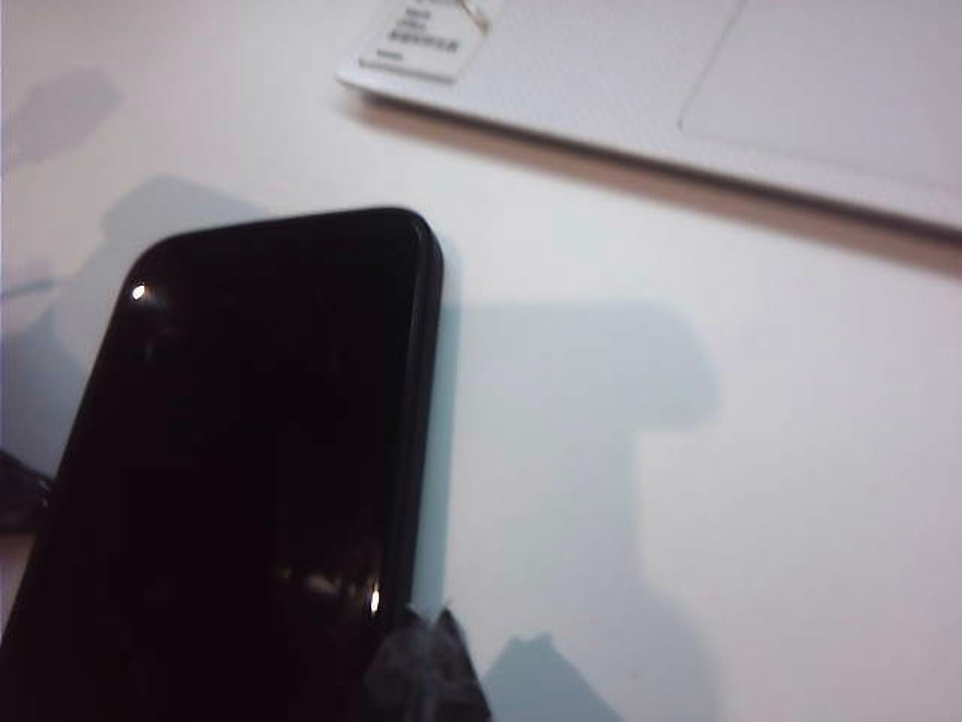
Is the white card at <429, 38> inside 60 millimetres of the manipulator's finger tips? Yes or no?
No.
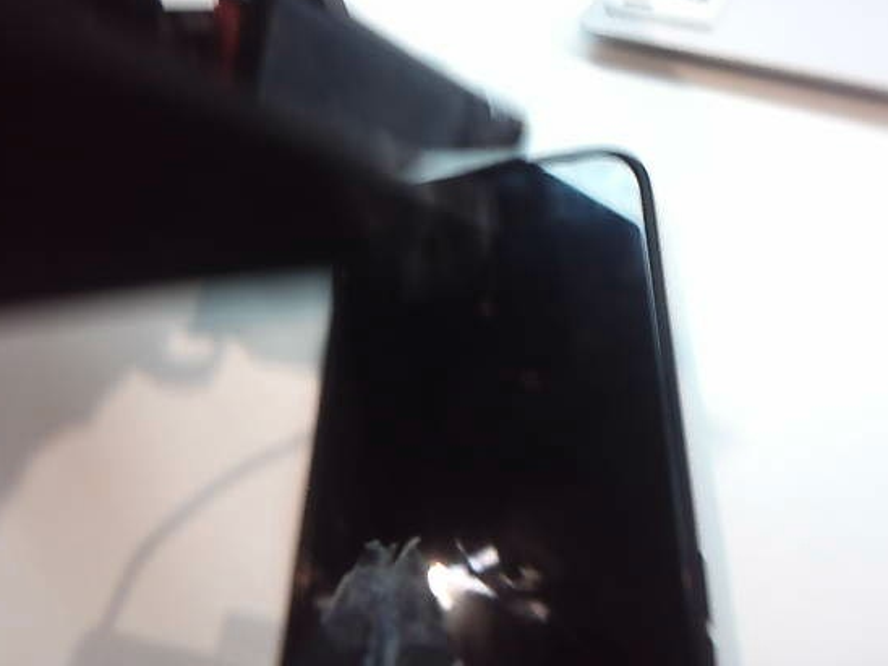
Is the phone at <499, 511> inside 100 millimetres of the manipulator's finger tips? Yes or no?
Yes.
